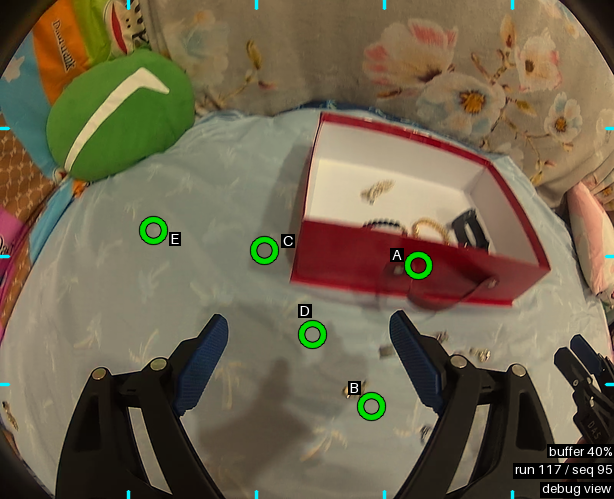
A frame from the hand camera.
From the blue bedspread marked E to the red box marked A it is 0.321 m.
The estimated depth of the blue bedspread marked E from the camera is 0.270 m.
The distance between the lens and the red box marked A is 0.203 m.
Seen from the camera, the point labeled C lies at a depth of 0.268 m.
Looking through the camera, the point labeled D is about 0.212 m away.
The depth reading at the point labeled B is 0.172 m.
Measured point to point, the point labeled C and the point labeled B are 0.199 m apart.
